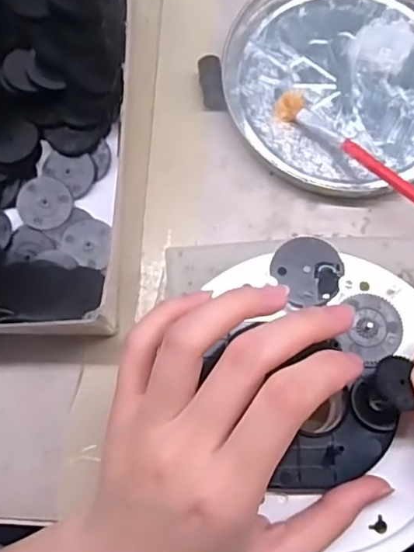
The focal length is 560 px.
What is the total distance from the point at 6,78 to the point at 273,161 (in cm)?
13.6

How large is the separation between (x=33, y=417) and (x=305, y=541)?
0.139 m

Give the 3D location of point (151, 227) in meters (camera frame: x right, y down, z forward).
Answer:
(-0.027, -0.023, 0.283)

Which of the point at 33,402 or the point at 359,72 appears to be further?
the point at 359,72

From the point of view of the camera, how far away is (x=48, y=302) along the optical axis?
25.8 cm

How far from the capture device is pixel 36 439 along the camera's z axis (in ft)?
0.836

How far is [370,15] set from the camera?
0.315 meters

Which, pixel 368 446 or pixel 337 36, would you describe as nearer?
pixel 368 446

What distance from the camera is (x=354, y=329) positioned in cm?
21.3

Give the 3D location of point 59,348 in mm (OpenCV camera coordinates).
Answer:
(-70, 35, 264)

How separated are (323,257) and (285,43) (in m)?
0.144

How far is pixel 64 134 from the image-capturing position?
28.7 centimetres

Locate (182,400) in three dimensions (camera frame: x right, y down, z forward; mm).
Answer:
(-8, 39, 173)

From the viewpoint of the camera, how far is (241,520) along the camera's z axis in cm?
16.2

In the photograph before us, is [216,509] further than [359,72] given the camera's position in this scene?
No

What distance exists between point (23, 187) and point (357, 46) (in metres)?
0.190

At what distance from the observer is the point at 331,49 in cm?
31.1

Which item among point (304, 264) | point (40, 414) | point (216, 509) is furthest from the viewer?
point (40, 414)

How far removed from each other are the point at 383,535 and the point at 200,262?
0.133 metres

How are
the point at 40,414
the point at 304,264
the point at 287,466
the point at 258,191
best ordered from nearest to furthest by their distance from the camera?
the point at 287,466
the point at 304,264
the point at 40,414
the point at 258,191

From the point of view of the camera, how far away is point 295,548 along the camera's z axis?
0.604ft

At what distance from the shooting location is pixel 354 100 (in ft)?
0.993

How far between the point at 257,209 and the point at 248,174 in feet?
0.063
